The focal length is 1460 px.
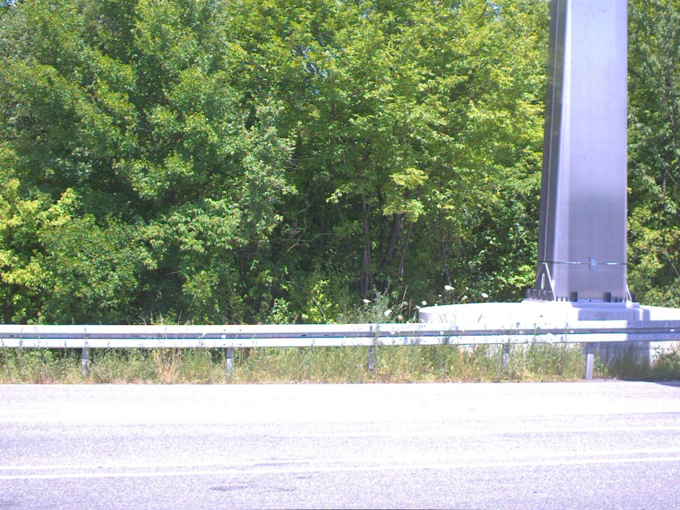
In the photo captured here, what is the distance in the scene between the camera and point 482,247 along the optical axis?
29.0 m

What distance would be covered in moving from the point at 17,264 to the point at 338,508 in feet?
47.8

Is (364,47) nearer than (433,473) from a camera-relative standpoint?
No

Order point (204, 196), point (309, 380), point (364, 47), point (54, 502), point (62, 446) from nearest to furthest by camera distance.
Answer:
point (54, 502) < point (62, 446) < point (309, 380) < point (364, 47) < point (204, 196)

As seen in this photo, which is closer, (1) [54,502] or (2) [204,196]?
(1) [54,502]

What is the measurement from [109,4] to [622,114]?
27.7 ft

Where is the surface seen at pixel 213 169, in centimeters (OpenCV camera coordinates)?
(-191, -128, 2206)

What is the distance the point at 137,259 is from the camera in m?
21.8

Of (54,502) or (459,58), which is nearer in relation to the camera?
(54,502)

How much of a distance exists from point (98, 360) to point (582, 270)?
7.81 meters

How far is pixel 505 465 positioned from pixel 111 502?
10.6 feet

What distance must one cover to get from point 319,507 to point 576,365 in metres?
12.7

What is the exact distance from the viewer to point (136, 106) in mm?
21706

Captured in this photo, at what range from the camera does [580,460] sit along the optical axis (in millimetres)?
11244

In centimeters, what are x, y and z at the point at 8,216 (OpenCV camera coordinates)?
(-498, -57, 2190)

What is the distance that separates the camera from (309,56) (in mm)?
22310

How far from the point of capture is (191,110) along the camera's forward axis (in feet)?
72.7

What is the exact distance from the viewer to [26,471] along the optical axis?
407 inches

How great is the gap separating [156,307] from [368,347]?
13.3 feet

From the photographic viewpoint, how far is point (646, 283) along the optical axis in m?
28.9

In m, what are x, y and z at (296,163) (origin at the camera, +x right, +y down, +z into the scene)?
(-0.65, -1.37, 21.99)

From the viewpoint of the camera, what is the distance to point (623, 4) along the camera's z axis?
2340 centimetres

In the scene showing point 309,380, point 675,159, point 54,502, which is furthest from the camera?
point 675,159
